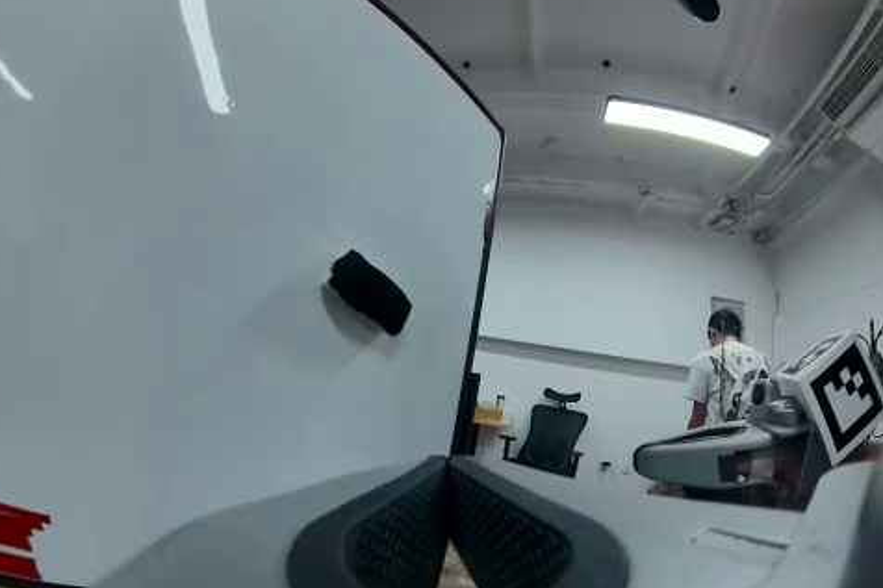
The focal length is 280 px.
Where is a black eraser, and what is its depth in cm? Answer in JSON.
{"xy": [357, 279], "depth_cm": 31.3}
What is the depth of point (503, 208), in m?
3.204
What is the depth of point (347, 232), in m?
0.341
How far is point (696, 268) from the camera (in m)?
2.513
